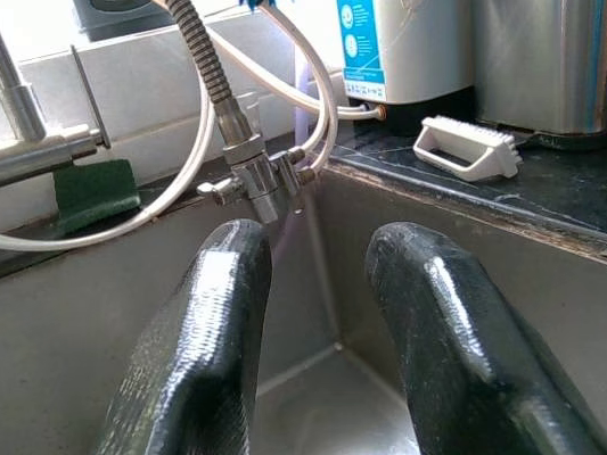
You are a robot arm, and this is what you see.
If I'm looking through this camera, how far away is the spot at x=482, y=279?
0.072 m
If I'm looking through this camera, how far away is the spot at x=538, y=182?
0.279 m
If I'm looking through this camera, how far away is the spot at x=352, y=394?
0.455 m
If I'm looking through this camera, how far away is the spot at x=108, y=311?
0.377 m
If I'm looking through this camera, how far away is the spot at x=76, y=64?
0.342 m
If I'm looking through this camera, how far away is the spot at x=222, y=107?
0.257 m
